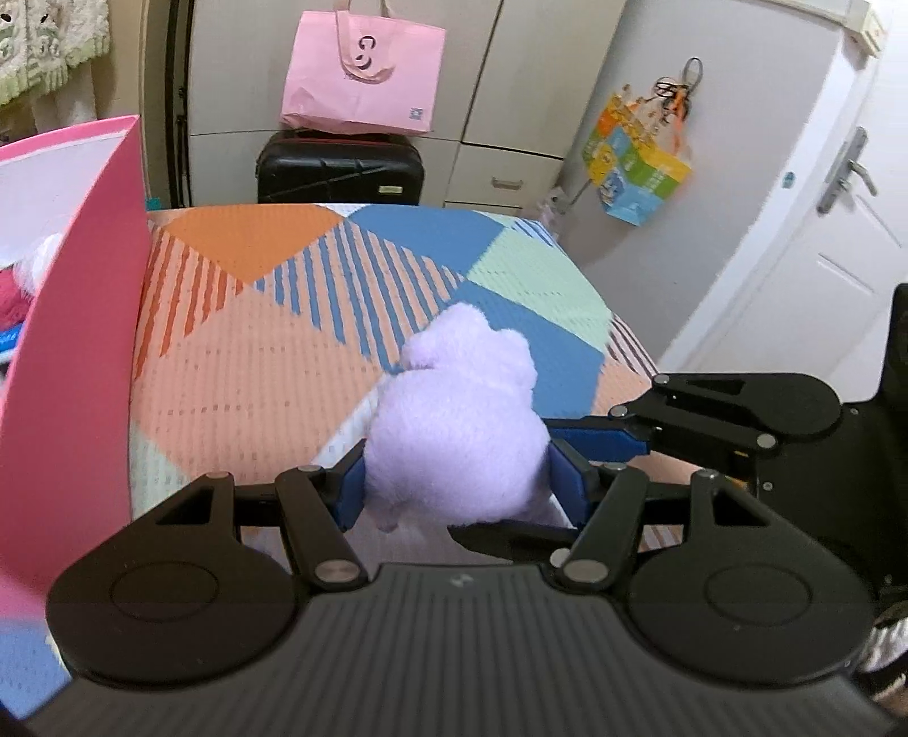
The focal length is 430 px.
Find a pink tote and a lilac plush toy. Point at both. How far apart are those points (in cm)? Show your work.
Pink tote: pixel (361, 72), depth: about 69.9 cm
Lilac plush toy: pixel (458, 441), depth: about 12.5 cm
Difference in the image plane: about 61.2 cm
Depth difference = 69.9 - 12.5 = 57.4 cm
Distance = sqrt(difference in the image plane^2 + depth difference^2) = sqrt(61.2^2 + 57.4^2) = 83.9 cm
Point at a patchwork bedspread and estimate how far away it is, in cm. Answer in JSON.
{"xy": [278, 316], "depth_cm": 25.0}
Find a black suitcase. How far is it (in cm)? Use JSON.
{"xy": [301, 165], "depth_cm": 72.6}
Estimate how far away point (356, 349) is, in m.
0.249
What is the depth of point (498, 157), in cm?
107.9
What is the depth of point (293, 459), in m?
0.190
